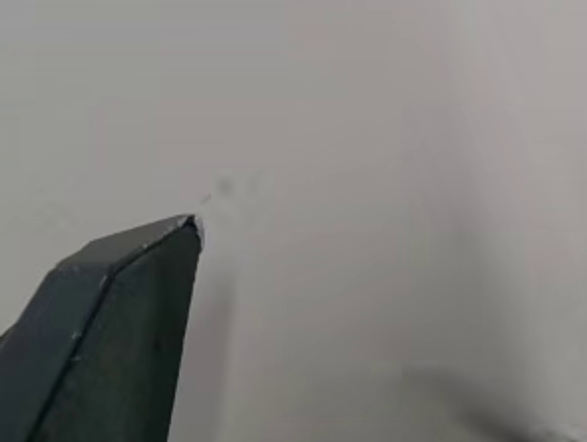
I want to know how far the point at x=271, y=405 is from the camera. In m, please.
0.122 meters

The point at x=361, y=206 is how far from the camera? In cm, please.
14.2 centimeters

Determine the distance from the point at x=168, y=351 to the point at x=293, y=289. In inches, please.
1.7 inches

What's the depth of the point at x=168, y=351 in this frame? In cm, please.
9.3 centimeters

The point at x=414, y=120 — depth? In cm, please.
15.2 centimeters

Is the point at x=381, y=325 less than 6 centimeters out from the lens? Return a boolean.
false

